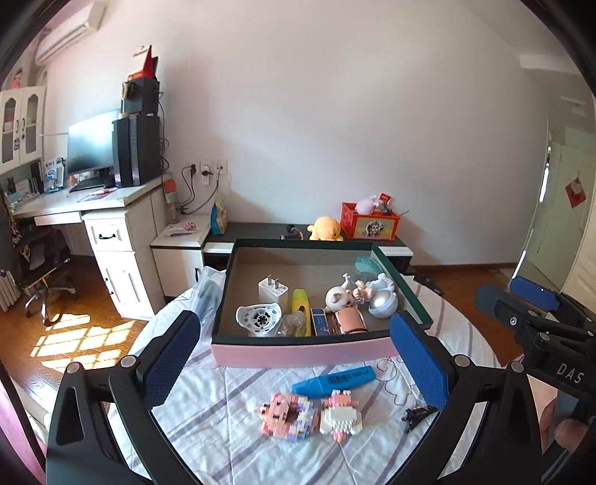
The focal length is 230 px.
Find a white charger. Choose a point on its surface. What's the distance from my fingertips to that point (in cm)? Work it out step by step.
Where the fingertips would meet: pixel (292, 305), depth ~ 13.1 cm
White charger: pixel (273, 289), depth ~ 30.5 cm
Forward = object depth - fingertip depth = 30.5 - 13.1 = 17.4 cm
Right of the fingertips ~ -2.7 cm
Down from the fingertips ~ 2.4 cm
Straight-line distance = sqrt(forward**2 + right**2 + down**2) = sqrt(17.4**2 + (-2.7)**2 + 2.4**2) = 17.8 cm
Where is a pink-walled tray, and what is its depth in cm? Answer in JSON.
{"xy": [298, 353], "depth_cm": 23.7}
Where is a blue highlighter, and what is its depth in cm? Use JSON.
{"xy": [333, 381], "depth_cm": 22.3}
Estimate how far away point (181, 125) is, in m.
1.107
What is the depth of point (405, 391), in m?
0.215
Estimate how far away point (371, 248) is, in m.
0.453
